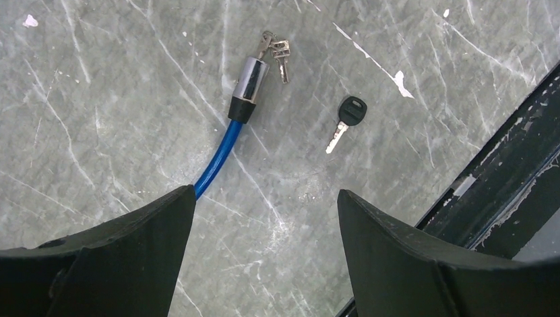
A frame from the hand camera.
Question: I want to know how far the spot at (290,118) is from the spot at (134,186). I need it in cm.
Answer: 17.5 centimeters

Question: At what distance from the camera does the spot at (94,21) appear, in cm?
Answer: 26.7 centimeters

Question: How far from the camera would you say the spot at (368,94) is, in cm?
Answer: 30.4 centimeters

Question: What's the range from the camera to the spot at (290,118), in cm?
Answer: 30.0 centimeters

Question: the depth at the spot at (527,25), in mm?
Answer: 308 millimeters

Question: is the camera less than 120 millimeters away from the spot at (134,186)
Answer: No

